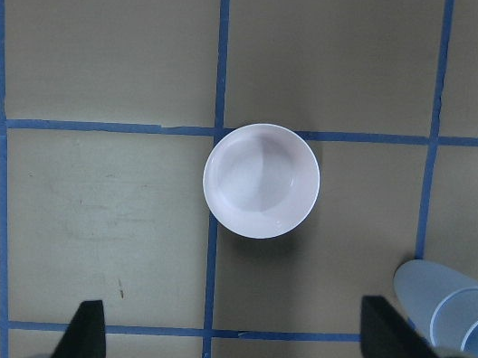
[request] How far ahead along the tool axis is the stacked pale-blue plastic cups at [448, 314] from the TCP?
[reply] 20.8 cm.
[request] Measure the sideways offset of the stacked pale-blue plastic cups at [448, 314] from the jaws.
[reply] Right by 21.3 cm.
